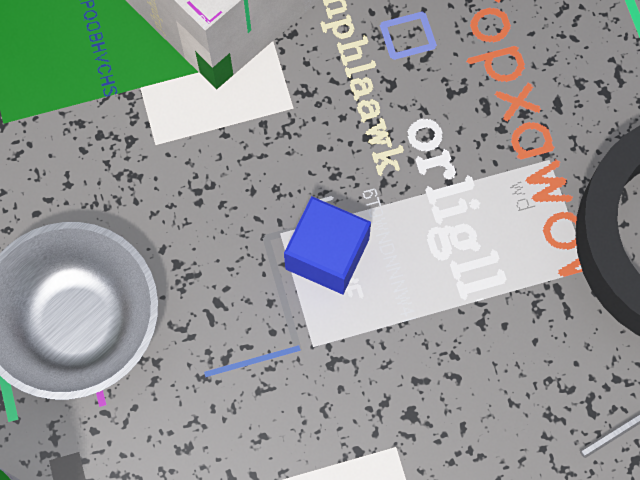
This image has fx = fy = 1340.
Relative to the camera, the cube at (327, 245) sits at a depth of 0.573 m.
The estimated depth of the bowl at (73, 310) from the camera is 0.590 m.
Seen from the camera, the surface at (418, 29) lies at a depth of 0.635 m.
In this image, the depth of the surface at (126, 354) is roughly 0.575 m.
